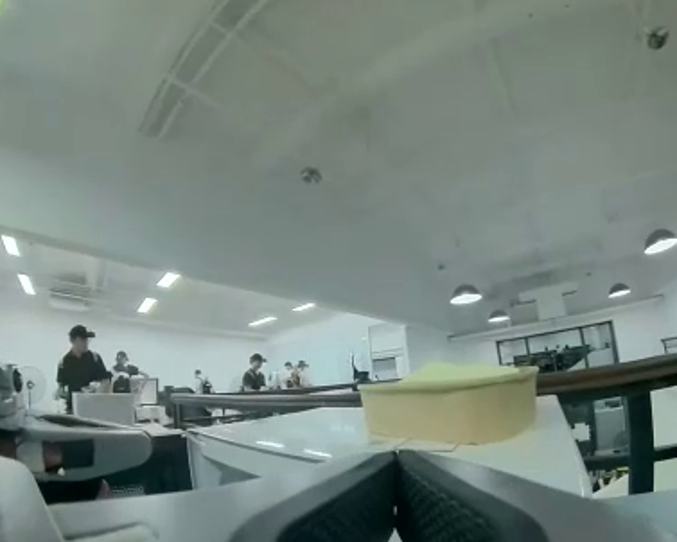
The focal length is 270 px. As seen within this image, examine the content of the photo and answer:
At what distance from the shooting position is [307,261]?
3.760m

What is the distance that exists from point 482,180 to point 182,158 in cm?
341.0

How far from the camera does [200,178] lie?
2.884m

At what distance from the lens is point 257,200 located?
3.254 meters

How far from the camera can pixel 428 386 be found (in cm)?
21.6

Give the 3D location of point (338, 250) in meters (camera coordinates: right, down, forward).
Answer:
(-0.004, -0.298, 3.974)

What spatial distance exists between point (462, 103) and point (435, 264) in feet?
9.213

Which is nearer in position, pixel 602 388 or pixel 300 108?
pixel 602 388

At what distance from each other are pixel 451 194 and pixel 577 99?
1.856 m

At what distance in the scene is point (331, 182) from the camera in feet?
11.294

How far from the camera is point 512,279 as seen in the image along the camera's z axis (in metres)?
4.726

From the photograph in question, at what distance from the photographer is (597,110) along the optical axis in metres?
1.943

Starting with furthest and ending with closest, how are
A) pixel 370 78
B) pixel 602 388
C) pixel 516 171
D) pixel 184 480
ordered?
pixel 516 171 > pixel 370 78 > pixel 602 388 > pixel 184 480

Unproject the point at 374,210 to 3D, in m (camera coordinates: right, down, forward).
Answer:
(0.480, -0.843, 3.792)

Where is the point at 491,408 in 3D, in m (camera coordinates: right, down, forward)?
(0.123, 0.111, 0.180)

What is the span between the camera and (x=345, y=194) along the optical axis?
141.68 inches

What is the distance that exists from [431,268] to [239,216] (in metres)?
3.283

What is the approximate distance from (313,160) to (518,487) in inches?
135.57

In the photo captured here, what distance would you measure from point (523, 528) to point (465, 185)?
12.231ft

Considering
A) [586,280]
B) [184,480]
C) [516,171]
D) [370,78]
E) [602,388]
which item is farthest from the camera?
[586,280]

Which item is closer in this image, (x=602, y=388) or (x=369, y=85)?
(x=602, y=388)

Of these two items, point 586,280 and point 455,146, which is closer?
point 455,146

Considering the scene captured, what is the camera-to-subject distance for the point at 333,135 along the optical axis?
2916 mm
